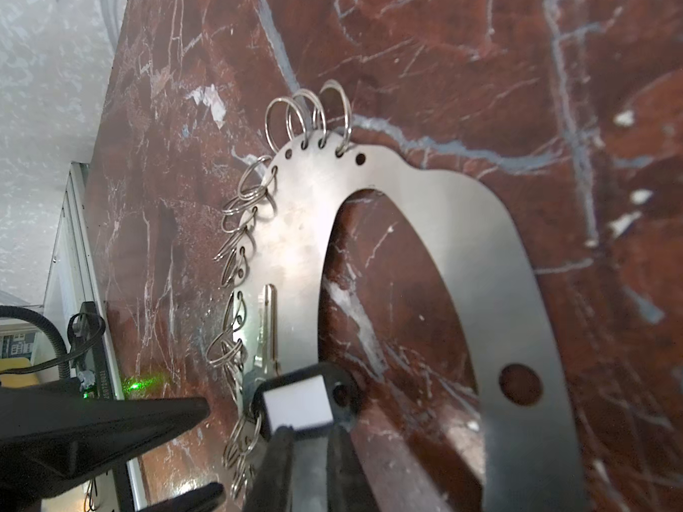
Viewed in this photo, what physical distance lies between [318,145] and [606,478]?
0.116 m

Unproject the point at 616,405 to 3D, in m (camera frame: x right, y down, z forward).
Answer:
(0.056, 0.029, 0.077)

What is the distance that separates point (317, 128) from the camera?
0.133 metres

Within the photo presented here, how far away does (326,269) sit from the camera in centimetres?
12.8

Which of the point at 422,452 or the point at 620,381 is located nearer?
the point at 620,381

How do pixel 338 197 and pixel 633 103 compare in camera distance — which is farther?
pixel 338 197

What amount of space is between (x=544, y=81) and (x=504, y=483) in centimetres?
9.2

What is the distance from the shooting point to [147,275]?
0.798 feet

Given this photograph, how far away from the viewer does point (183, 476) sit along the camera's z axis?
0.197 metres

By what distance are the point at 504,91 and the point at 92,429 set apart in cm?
16.2

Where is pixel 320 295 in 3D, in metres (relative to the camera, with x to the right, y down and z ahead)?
(-0.009, 0.014, 0.130)

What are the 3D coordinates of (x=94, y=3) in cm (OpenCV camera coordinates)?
(-27.4, -26.3, 34.2)

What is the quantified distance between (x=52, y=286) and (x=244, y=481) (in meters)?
0.530

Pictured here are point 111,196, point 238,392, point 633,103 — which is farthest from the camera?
point 111,196

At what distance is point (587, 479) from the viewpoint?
0.262 ft

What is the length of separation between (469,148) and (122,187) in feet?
0.995

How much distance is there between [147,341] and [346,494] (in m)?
0.225

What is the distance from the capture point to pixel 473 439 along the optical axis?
9.4 centimetres

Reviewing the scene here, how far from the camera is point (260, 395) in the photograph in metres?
0.127

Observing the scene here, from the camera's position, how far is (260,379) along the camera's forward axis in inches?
5.52

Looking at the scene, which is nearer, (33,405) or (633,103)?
(633,103)

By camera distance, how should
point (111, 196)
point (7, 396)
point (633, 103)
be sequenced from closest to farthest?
point (633, 103), point (7, 396), point (111, 196)

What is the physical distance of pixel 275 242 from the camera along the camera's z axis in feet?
0.462
